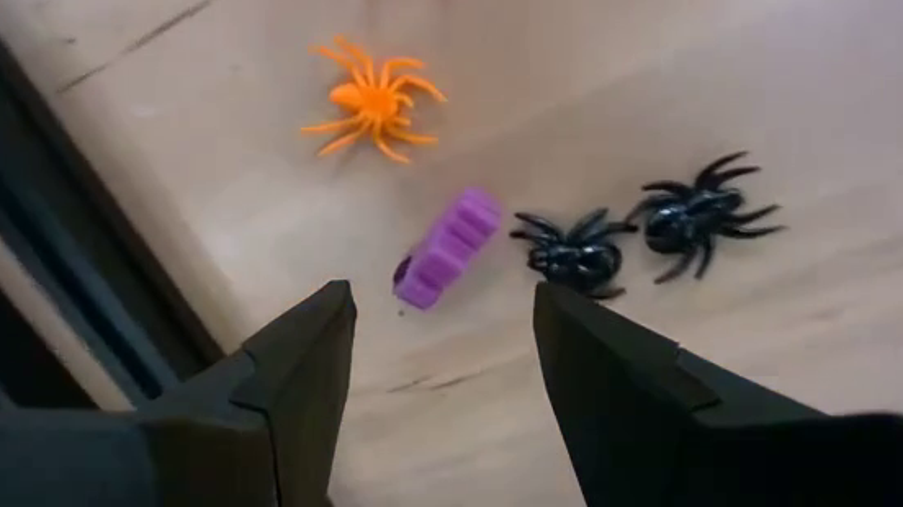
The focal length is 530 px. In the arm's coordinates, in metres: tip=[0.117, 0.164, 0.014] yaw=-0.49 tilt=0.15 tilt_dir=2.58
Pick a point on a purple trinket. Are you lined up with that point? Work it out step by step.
Purple trinket: at (447, 246)
Where the gripper would land: (457, 268)
Error right in the picture ≈ -0.003 m
Error up in the picture ≈ 0.005 m
Picture right, in the arm's axes = (cos(yaw), sin(yaw)) = (cos(-0.49), sin(-0.49)) = (0.882, -0.471)
Picture up, in the arm's axes = (-sin(yaw), cos(yaw)) = (0.471, 0.882)
Move = error right × picture right + error up × picture up = -0.003 × (0.882, -0.471) + 0.005 × (0.471, 0.882) = (0.000, 0.006) m
Goal = tip + move = (0.117, 0.164) + (0.000, 0.006) = (0.117, 0.170) m
Distance to move = √(0.000² + 0.006²) = 0.006 m
Lined up (within 0.02 m)? 0.006 < 0.02, so yes
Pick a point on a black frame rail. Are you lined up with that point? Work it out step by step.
Black frame rail: at (23, 246)
Where the gripper would land: (457, 268)
Error right in the picture ≈ -0.106 m
Error up in the picture ≈ 0.005 m
Picture right, in the arm's axes = (cos(yaw), sin(yaw)) = (cos(-0.49), sin(-0.49)) = (0.882, -0.471)
Picture up, in the arm's axes = (-sin(yaw), cos(yaw)) = (0.471, 0.882)
Move = error right × picture right + error up × picture up = -0.106 × (0.882, -0.471) + 0.005 × (0.471, 0.882) = (-0.091, 0.054) m
Goal = tip + move = (0.117, 0.164) + (-0.091, 0.054) = (0.026, 0.218) m
Distance to move = √((-0.091)² + 0.054²) = 0.106 m
Lined up (within 0.02 m)? 0.106 ≥ 0.02, so no
